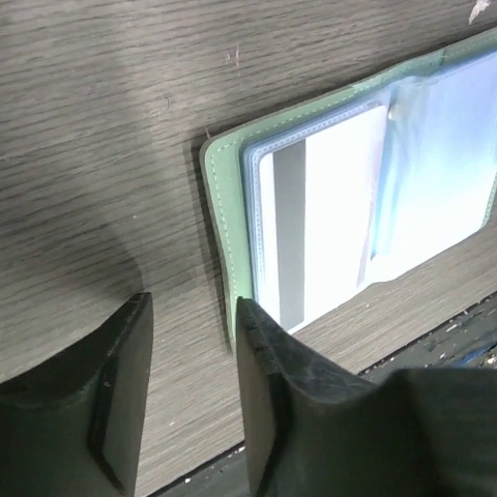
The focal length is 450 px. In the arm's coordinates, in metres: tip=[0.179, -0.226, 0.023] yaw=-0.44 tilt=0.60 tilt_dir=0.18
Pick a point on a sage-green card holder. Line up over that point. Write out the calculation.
Sage-green card holder: at (350, 180)
Going straight down, the gripper lands at: (174, 286)
Error right in the picture ≈ 0.066 m
Error up in the picture ≈ 0.031 m
Picture right, in the arm's axes = (cos(yaw), sin(yaw)) = (cos(-0.44), sin(-0.44)) = (0.905, -0.426)
Picture up, in the arm's axes = (-sin(yaw), cos(yaw)) = (0.426, 0.905)
Move = error right * picture right + error up * picture up = 0.066 * (0.905, -0.426) + 0.031 * (0.426, 0.905) = (0.073, 0.000) m
Target = tip + move = (0.179, -0.226) + (0.073, 0.000) = (0.252, -0.226) m
Length of the move = sqrt(0.073^2 + 0.000^2) = 0.073 m
Lined up already (within 0.02 m)? 0.073 >= 0.02, so no
